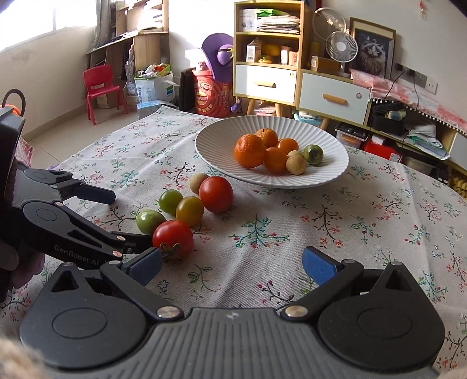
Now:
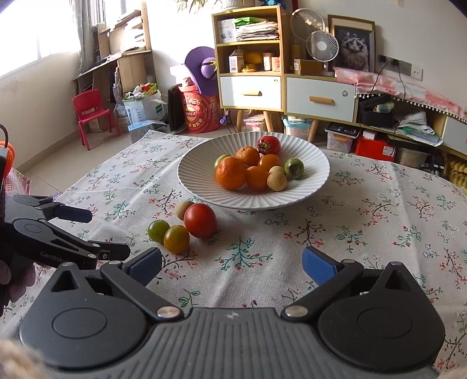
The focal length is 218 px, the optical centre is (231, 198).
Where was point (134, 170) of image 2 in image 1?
[146, 142]
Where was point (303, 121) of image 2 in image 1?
[314, 118]
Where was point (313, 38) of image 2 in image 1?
[333, 38]
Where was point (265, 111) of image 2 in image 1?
[276, 104]
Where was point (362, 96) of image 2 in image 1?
[375, 101]
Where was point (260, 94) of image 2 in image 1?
[274, 86]
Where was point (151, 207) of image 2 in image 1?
[162, 178]
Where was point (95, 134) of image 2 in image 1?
[102, 110]
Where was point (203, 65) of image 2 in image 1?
[220, 51]
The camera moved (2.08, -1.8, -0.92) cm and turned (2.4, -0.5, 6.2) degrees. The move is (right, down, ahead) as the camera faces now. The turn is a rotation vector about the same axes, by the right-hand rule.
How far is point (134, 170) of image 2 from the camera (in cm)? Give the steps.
Match in image 1: (146, 142)
Lens distortion: too large to triangulate
Depth ≈ 38.0 cm
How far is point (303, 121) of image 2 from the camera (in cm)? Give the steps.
Match in image 1: (314, 118)
Lens distortion: too large to triangulate
Depth ≈ 109.8 cm
